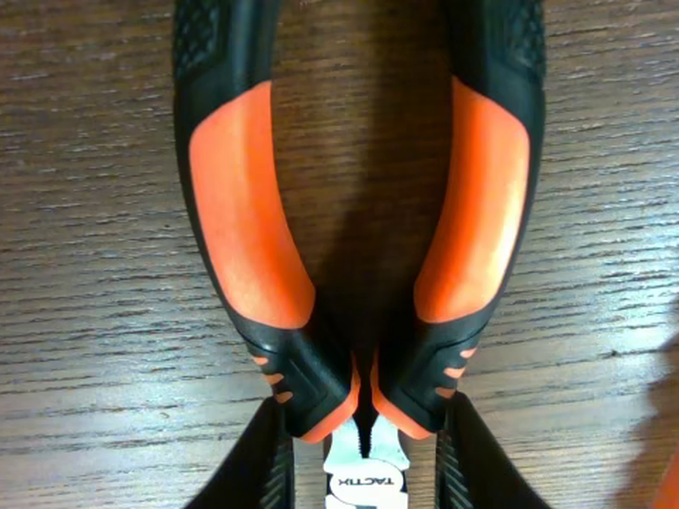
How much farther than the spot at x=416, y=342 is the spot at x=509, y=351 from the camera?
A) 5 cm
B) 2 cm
B) 2 cm
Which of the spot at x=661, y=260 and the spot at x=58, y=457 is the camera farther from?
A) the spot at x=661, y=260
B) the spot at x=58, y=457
B) the spot at x=58, y=457
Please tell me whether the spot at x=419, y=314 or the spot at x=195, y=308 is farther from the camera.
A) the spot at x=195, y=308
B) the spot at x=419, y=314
A) the spot at x=195, y=308
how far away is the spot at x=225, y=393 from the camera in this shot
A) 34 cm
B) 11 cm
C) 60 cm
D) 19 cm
B) 11 cm
